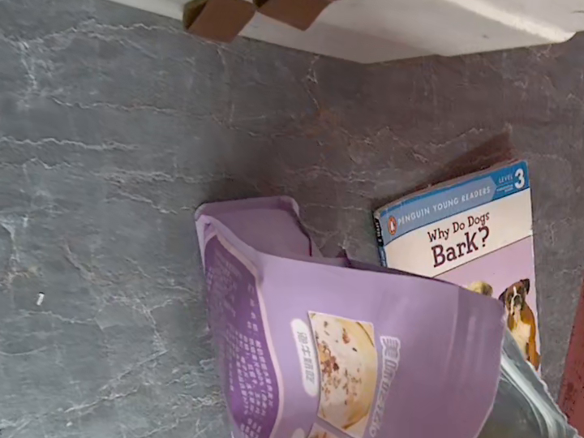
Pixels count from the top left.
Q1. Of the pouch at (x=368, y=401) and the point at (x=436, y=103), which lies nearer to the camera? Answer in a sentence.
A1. The pouch at (x=368, y=401) is the nearer one.

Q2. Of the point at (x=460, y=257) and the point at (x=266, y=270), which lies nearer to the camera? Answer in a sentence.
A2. The point at (x=266, y=270) is the nearer one.

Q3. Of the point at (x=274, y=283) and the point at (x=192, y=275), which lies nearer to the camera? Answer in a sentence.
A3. The point at (x=274, y=283) is the nearer one.

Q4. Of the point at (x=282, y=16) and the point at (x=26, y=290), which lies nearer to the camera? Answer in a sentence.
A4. The point at (x=282, y=16) is the nearer one.

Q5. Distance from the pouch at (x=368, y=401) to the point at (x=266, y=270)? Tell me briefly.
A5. Looks like 6.8 cm.

